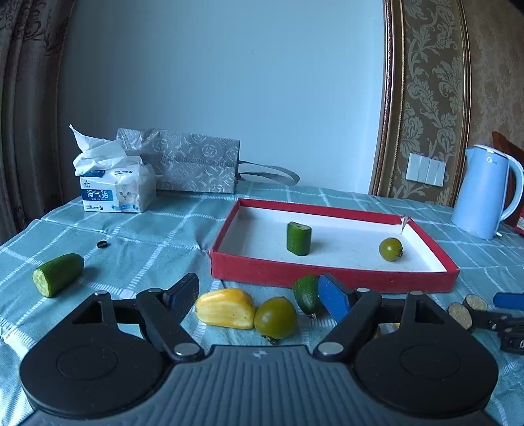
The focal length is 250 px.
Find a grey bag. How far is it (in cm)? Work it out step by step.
Position in the image: (186, 162)
Opposite edges: (203, 191), (210, 136)
Span in the image = sqrt((210 - 203)^2 + (191 - 136)^2) = 55 px
True span ≈ 11.8 cm
Depth = focal length * true span / span in the image = 250 * 11.8 / 55 = 53.6 cm
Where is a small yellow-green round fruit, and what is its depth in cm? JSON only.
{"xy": [390, 249], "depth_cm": 30.9}
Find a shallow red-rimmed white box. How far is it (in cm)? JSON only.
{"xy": [361, 229], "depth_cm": 41.0}
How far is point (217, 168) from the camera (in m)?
0.522
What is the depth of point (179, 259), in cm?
28.6
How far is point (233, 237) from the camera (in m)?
0.342
